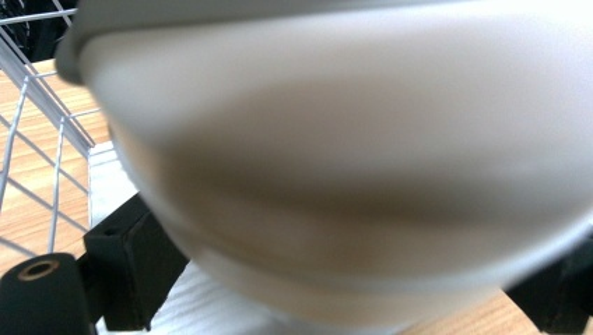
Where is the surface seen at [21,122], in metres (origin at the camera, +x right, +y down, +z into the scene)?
(-0.186, -0.031, 0.204)

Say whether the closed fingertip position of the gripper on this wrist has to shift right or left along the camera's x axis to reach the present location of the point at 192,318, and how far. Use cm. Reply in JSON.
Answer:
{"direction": "left", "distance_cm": 5.3}

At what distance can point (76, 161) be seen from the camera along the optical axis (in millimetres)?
183

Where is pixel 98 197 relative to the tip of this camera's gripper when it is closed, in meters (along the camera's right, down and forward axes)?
(-0.113, 0.008, 0.044)

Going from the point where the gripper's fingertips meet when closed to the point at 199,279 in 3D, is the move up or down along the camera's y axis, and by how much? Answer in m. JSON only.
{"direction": "down", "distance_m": 0.042}

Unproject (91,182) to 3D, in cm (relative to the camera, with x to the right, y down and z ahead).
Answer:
(-11.1, 0.8, 16.3)

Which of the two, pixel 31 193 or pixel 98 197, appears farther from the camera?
pixel 98 197

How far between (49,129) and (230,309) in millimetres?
176

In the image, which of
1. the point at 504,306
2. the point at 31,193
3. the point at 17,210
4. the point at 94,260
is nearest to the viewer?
the point at 94,260

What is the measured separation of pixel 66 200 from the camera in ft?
0.558

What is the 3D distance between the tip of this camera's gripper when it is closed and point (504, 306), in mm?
110

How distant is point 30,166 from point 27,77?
70 millimetres

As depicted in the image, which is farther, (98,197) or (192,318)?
(98,197)

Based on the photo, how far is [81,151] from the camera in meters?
0.174

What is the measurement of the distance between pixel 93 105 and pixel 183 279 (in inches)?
6.17

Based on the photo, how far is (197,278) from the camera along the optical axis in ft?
0.439

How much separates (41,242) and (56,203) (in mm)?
46

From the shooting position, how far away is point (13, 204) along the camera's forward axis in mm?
170

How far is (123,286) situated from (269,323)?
0.077 meters

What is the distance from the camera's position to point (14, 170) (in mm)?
182

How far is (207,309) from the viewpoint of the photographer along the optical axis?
12.7 cm

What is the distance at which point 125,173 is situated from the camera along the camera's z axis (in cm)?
16.6

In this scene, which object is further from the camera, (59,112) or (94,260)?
(59,112)

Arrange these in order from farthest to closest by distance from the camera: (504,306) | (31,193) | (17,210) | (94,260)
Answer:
1. (17,210)
2. (504,306)
3. (31,193)
4. (94,260)

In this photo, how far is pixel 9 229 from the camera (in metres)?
0.161

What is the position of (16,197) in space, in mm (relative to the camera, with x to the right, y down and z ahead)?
(-160, 17, 172)

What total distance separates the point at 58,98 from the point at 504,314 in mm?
246
